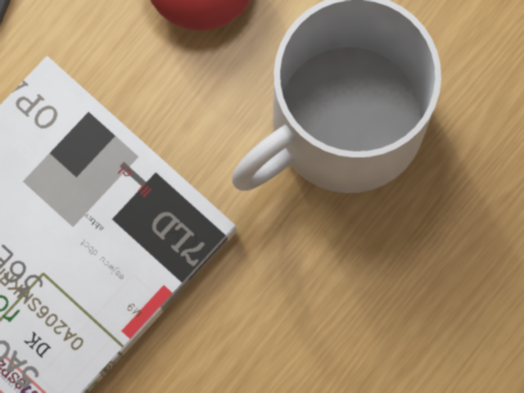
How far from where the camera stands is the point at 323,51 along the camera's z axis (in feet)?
3.921

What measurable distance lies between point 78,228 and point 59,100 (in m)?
0.071

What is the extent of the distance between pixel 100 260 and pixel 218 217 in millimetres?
67

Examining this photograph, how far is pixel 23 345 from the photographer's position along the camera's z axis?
1.153 m

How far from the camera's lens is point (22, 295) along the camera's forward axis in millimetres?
1157

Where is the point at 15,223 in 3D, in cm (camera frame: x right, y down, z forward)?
(-13.2, 1.5, 116.3)

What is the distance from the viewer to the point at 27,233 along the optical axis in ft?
3.814

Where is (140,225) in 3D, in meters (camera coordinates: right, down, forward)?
(-0.065, 0.016, 1.163)

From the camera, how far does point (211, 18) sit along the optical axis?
3.810 feet

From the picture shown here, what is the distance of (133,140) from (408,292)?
0.559 feet

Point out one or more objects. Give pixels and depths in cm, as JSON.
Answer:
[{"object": "mug", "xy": [348, 97], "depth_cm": 119.1}]

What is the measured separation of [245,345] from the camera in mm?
1172

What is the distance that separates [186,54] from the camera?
47.21 inches

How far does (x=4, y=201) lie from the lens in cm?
116.5

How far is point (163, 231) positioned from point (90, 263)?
1.68 inches
